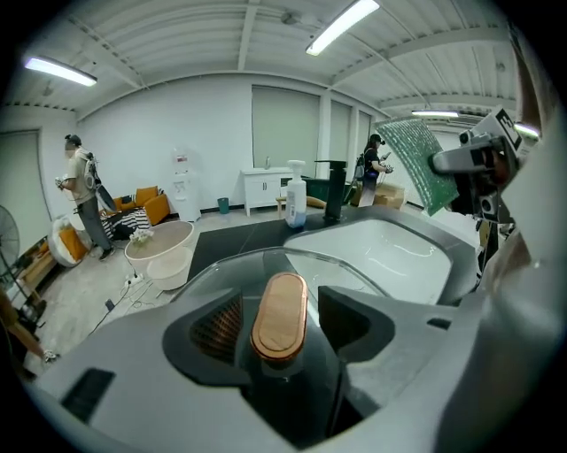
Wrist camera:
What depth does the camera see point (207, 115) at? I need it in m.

1.87

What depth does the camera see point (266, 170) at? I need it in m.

2.23

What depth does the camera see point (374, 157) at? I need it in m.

1.73

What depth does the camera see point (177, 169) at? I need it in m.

1.85

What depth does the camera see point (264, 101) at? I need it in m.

2.12

